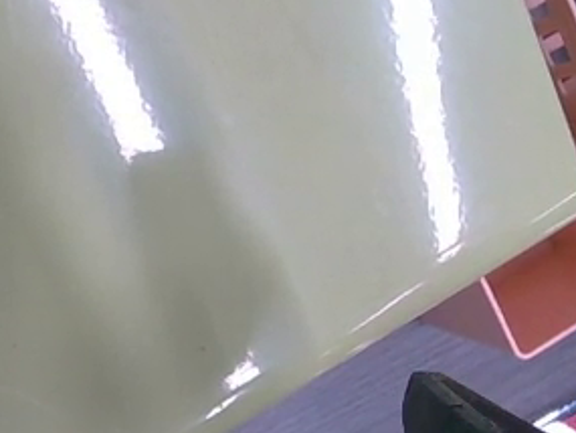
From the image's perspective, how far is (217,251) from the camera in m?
0.189

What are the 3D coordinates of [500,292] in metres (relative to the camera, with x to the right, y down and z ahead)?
(0.104, 0.038, 0.403)

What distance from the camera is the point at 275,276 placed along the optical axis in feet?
0.638

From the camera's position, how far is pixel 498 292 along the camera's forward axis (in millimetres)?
404

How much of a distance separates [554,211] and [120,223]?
117mm

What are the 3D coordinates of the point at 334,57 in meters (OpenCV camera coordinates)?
(0.011, -0.037, 0.194)

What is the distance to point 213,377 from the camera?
192mm

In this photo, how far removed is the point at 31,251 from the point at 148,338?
34mm

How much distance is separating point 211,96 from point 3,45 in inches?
1.85

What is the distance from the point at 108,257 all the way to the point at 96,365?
2.6 cm

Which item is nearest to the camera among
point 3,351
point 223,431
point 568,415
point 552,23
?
point 3,351

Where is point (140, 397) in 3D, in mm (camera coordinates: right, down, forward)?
(-36, 44, 186)

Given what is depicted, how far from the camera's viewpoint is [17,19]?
0.169m

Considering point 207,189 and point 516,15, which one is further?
point 516,15

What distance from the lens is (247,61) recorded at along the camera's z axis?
7.34 inches

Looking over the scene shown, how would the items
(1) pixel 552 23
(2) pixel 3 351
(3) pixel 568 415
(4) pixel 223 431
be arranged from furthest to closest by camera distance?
(3) pixel 568 415 → (1) pixel 552 23 → (4) pixel 223 431 → (2) pixel 3 351

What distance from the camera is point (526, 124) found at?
21.4cm

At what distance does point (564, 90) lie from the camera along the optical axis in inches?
14.03

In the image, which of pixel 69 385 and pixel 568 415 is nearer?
pixel 69 385

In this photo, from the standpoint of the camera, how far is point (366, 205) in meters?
0.201

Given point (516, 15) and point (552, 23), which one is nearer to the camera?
point (516, 15)
